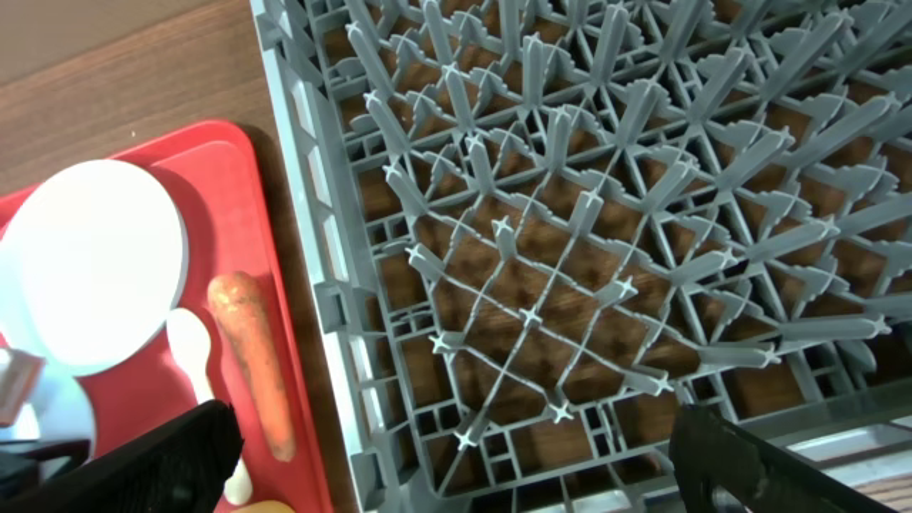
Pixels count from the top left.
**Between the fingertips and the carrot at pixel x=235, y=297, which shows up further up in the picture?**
the carrot at pixel x=235, y=297

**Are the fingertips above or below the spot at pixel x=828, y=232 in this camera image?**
below

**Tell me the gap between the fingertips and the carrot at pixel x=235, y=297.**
about 29.3 centimetres

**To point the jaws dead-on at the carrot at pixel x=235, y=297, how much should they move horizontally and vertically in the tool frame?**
left by 16.1 centimetres / down by 9.8 centimetres

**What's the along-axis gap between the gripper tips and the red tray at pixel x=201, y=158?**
about 33.2 centimetres

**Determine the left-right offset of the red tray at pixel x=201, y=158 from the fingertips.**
left by 22.3 centimetres

